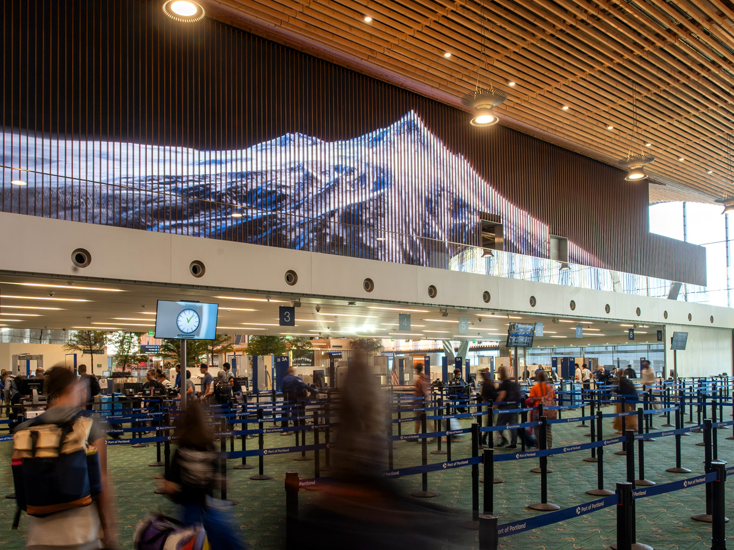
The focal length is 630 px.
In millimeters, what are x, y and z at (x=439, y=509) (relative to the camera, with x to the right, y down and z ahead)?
(312, 995, 2670)

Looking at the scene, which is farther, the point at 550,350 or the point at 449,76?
the point at 550,350

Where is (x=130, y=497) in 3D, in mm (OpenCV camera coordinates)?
(-2635, 2487, 7233)

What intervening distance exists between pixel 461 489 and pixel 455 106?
50.2 feet

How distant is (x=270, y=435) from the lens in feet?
45.6

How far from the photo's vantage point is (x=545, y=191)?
907 inches

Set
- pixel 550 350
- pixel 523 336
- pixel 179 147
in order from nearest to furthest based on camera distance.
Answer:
pixel 179 147 → pixel 523 336 → pixel 550 350

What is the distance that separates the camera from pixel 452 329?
28.7 meters

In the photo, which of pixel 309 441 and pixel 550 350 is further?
pixel 550 350

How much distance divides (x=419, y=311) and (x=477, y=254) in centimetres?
269

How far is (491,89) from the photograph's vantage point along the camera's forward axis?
41.8 ft

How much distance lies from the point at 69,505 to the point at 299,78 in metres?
14.9

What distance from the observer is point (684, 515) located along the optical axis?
5.88m

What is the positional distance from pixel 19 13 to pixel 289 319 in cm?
831

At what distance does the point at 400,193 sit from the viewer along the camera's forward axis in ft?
60.9

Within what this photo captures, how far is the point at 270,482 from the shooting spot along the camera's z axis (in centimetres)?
794

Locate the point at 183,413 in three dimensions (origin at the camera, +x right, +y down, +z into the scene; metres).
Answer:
(-1.05, 0.80, 3.70)

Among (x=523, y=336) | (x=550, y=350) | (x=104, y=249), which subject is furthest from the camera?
(x=550, y=350)

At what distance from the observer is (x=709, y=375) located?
93.8 feet

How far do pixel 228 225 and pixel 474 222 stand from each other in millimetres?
9036

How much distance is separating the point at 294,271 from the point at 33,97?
20.0ft

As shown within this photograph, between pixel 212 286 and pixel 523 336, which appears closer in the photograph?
pixel 212 286

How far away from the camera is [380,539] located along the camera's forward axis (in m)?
2.52
